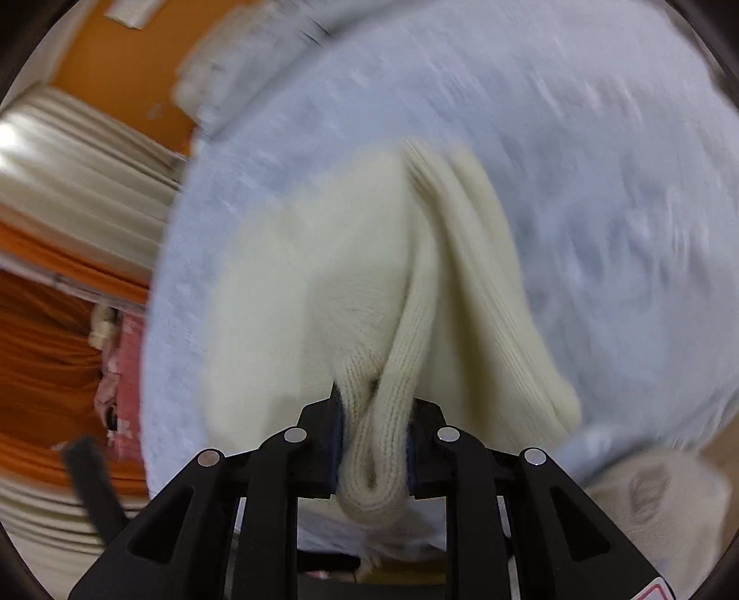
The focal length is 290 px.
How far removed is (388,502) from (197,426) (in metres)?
0.394

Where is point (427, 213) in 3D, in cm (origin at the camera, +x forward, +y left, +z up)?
(16.1, -3.4, 5.8)

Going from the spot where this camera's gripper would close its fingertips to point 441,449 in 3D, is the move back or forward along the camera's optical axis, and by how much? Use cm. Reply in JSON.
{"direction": "back", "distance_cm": 5.4}

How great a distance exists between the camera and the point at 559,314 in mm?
153

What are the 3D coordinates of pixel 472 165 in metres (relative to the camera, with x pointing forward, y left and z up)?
(0.180, -0.075, 0.106)

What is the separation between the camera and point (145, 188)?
1384 millimetres

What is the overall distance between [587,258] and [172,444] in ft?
2.062

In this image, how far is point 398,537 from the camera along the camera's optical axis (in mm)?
175

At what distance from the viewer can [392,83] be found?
13.23 inches

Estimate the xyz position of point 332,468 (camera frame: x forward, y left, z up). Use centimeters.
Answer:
(7.4, 1.1, -4.4)

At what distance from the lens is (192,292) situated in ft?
1.572

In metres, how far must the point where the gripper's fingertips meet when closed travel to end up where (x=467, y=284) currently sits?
0.070

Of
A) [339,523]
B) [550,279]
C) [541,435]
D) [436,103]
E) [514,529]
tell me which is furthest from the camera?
[436,103]

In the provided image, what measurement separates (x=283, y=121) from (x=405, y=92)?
34.4 cm

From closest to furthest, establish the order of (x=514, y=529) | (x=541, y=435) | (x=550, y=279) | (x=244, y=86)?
(x=514, y=529) → (x=541, y=435) → (x=550, y=279) → (x=244, y=86)

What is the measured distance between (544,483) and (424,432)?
41mm

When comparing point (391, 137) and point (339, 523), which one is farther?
point (391, 137)

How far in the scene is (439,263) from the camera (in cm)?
14.6

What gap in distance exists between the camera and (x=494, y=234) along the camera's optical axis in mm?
163

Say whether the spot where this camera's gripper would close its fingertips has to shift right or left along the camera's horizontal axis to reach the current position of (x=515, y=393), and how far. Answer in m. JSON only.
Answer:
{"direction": "right", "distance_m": 0.065}

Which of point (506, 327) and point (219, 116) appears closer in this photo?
point (506, 327)

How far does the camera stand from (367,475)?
3.42 inches

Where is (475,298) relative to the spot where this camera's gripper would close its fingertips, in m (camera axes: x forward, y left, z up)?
(0.006, -0.050, 0.044)

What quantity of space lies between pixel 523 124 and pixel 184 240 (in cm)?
77.4

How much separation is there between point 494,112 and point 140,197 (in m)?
2.063

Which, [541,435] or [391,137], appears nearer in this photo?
[541,435]

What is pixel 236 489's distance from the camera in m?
0.065
